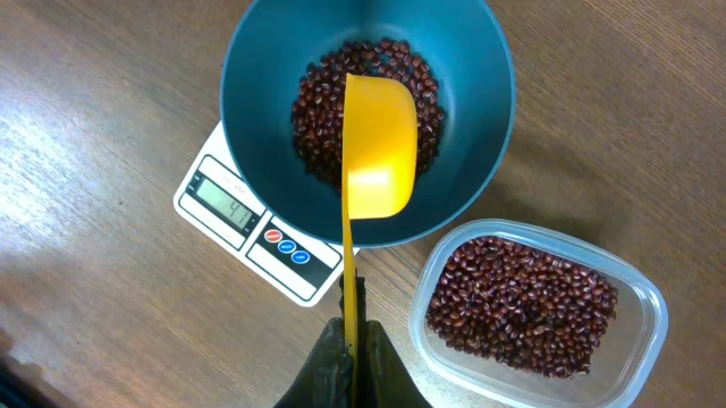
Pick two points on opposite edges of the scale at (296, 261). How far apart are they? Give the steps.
Actual span ≈ 15.5 cm
Edge pixels: (193, 162), (322, 294)
Span in the image = sqrt((322 - 193)^2 + (294 - 162)^2) = 185 px
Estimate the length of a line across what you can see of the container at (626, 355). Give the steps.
Actual span ≈ 16.3 cm
Edge pixels: (420, 278), (654, 361)
Span in the image = sqrt((654 - 420)^2 + (361 - 278)^2) = 248 px
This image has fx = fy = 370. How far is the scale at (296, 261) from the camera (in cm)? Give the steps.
Depth = focal length * actual span / span in the image = 370 * 15.5 / 185 = 31.0 cm
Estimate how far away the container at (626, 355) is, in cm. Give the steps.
Depth = focal length * actual span / span in the image = 370 * 16.3 / 248 = 24.3 cm
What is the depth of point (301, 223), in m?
0.225
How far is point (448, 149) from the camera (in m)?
0.263
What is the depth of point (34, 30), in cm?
32.4
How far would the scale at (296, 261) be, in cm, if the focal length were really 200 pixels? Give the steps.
Depth = focal length * actual span / span in the image = 200 * 15.5 / 185 = 16.8 cm
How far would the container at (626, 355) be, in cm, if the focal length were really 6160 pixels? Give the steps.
Depth = focal length * actual span / span in the image = 6160 * 16.3 / 248 = 404.9 cm
